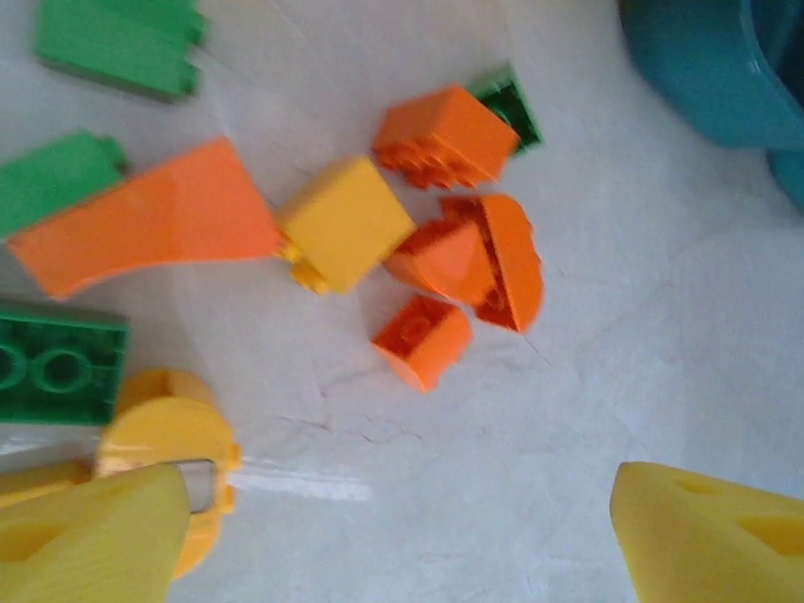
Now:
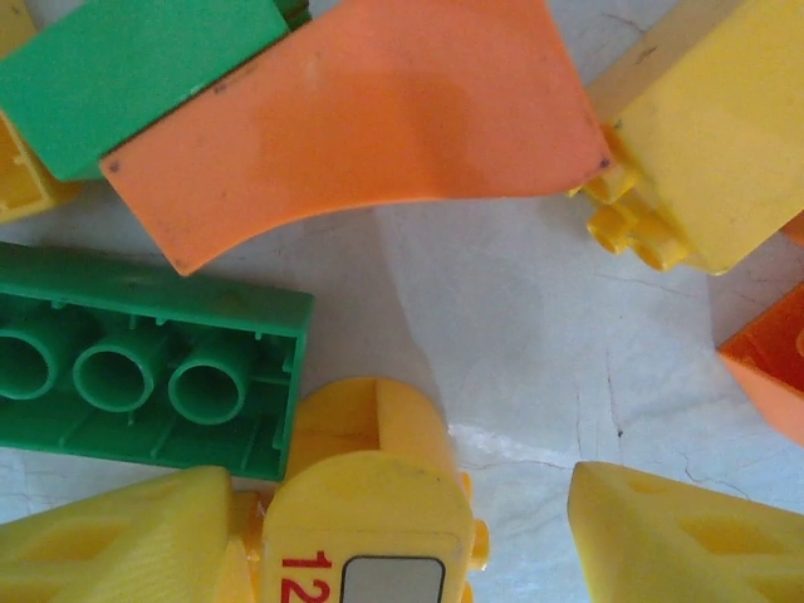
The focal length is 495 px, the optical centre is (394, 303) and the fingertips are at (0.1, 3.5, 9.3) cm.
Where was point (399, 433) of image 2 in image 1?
[182, 389]
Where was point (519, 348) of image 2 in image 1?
[260, 347]
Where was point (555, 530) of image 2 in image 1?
[292, 461]
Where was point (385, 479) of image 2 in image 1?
[175, 412]
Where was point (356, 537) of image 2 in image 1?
[157, 451]
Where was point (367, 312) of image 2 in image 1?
[164, 328]
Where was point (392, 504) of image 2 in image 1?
[180, 427]
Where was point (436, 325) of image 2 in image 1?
[208, 335]
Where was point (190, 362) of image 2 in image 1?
[52, 352]
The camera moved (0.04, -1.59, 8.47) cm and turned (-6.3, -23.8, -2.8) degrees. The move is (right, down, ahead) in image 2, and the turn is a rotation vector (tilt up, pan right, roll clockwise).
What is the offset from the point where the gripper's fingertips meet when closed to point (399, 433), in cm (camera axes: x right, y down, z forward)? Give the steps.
Match in image 1: (182, 389)
Lens distortion: small
Without the rotation = (182, 389) rotated by (6.3, 23.8, 2.8) degrees = (398, 324)
Shift in y = 324 - 433 = -109 px
Pixels from centre = 324 - 303 = 21 px
Depth = (focal length × move down - pixels from centre × move ahead) / shift = (495 × (-1.59) - 21 × 8.47) / (-109) = (-787.05 - 177.87) / (-109) = -964.92 / (-109) = 8.9 cm
Right of the camera = (x - centre x) × depth / focal length = (399 - 394) × 8.9 / 495 = 0.1 cm
Down from the camera = (y - centre y) × depth / focal length = (433 - 303) × 8.9 / 495 = 2.3 cm
From the fingertips = (right, down, depth) - fingertips = (0.1, 2.3, 8.9) - (0.1, 3.5, 9.3) = (0.0, -1.2, -0.4) cm
Between the fingers? maybe
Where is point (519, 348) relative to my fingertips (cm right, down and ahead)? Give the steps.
Match in image 1: (260, 347)
Lens distortion: small
Without the rotation = (260, 347) rotated by (6.3, 23.8, 2.8) degrees = (469, 290)
Shift in y = 290 - 348 = -58 px
Pixels from centre = 290 - 303 = -13 px
Depth = (focal length × move down - pixels from centre × move ahead) / shift = (495 × (-1.59) - (-13) × 8.47) / (-58) = (-787.05 - (-110.11)) / (-58) = -676.94 / (-58) = 11.7 cm
Right of the camera = (x - centre x) × depth / focal length = (519 - 394) × 11.7 / 495 = 3.0 cm
Down from the camera = (y - centre y) × depth / focal length = (348 - 303) × 11.7 / 495 = 1.1 cm
From the fingertips = (right, down, depth) - fingertips = (3.0, 1.1, 11.7) - (0.1, 3.5, 9.3) = (2.9, -2.4, 2.4) cm
Between the fingers? no
